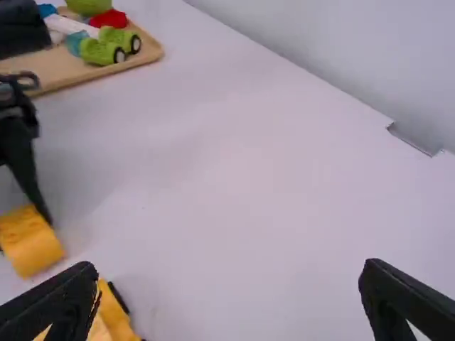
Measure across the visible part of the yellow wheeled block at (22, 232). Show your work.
Physical size ≈ 5.4 cm
Edge pixels: (10, 212), (44, 269)
Apparent size = √((44 − 10)² + (269 − 212)²) = 66 px
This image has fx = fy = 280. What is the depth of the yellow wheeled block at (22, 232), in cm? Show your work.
Distance from the camera = focal length × physical size / apparent size = 280 × 5.4 / 66 = 22.9 cm
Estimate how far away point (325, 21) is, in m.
0.425
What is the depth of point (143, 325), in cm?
20.0
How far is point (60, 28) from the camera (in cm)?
45.7
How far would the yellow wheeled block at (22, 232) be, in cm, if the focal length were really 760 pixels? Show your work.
Distance from the camera = focal length × physical size / apparent size = 760 × 5.4 / 66 = 62.2 cm
